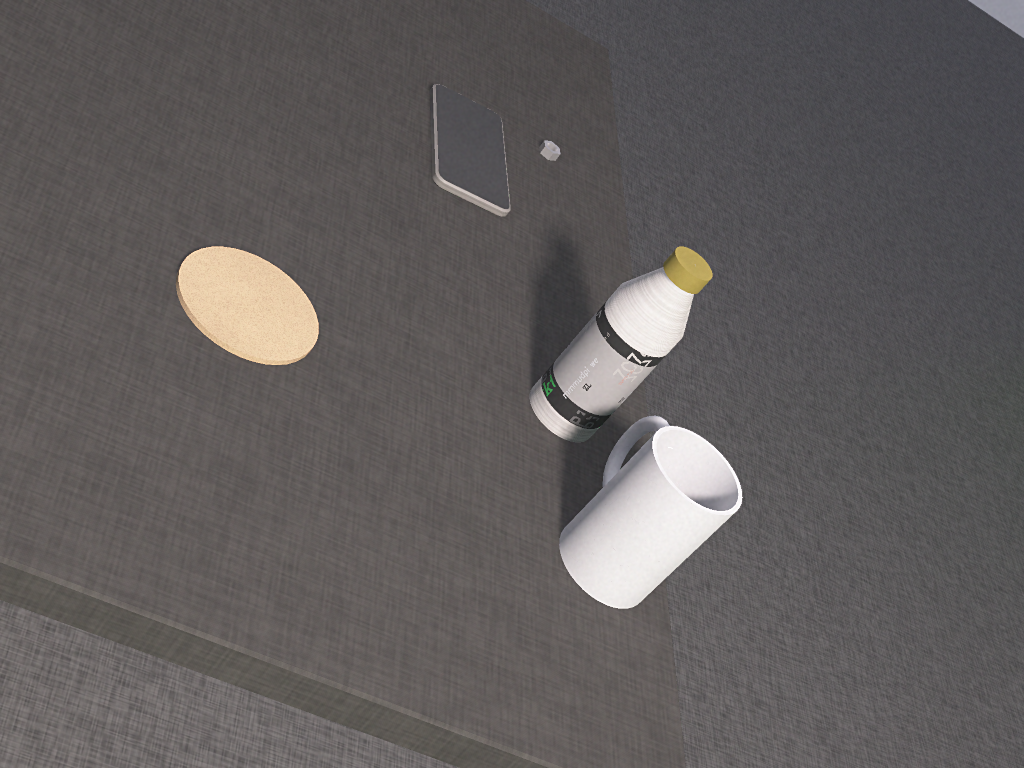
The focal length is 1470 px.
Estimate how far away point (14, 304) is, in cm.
80.3
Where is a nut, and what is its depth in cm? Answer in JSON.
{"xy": [549, 150], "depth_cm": 127.1}
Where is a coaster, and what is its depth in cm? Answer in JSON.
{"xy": [247, 305], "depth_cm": 90.8}
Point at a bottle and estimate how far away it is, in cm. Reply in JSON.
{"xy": [619, 347], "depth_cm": 96.1}
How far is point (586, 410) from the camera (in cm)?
99.3
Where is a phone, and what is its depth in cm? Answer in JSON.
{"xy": [468, 151], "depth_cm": 118.8}
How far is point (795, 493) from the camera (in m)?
2.476
